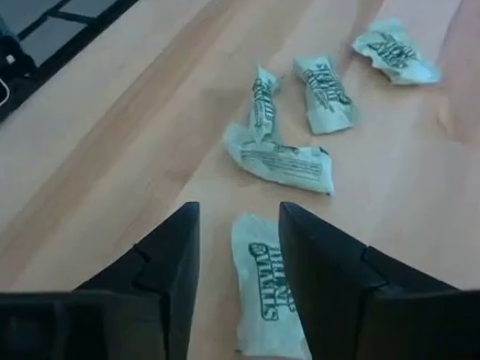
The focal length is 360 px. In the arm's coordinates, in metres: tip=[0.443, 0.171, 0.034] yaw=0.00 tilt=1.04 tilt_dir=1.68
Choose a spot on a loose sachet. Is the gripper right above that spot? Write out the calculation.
Loose sachet: pixel (265, 287)
Where the gripper would land: (258, 269)
Error right in the picture ≈ 0.001 m
Error up in the picture ≈ -0.007 m
Picture right, in the arm's axes = (cos(yaw), sin(yaw)) = (cos(0.00), sin(0.00)) = (1.000, 0.000)
Picture up, in the arm's axes = (-sin(yaw), cos(yaw)) = (0.000, 1.000)
Move = error right × picture right + error up × picture up = 0.001 × (1.000, 0.000) + (-0.007) × (0.000, 1.000) = (0.001, -0.007) m
New position = tip + move = (0.443, 0.171) + (0.001, -0.007) = (0.444, 0.164) m
Distance to move = √(0.001² + (-0.007)²) = 0.007 m
Lined up (within 0.02 m)? 0.007 < 0.02, so yes
